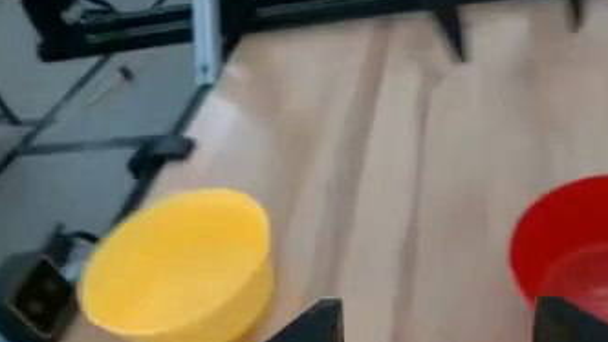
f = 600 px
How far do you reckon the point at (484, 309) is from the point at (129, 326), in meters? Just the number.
0.216
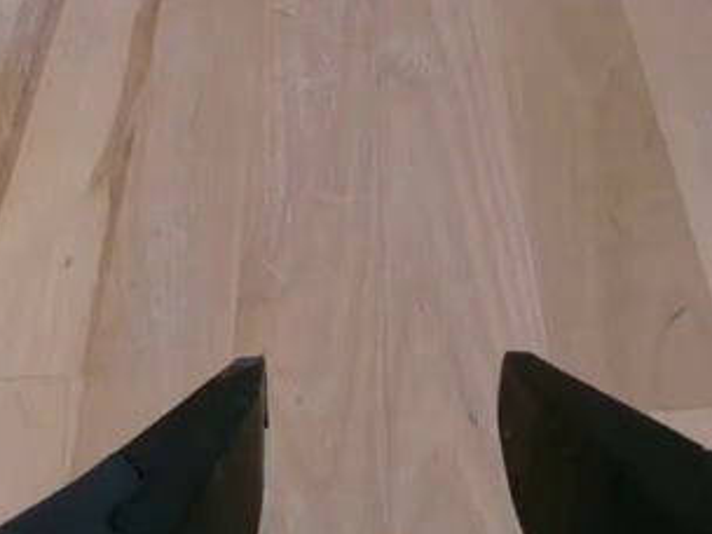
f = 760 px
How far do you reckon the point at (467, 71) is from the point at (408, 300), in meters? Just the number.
0.099
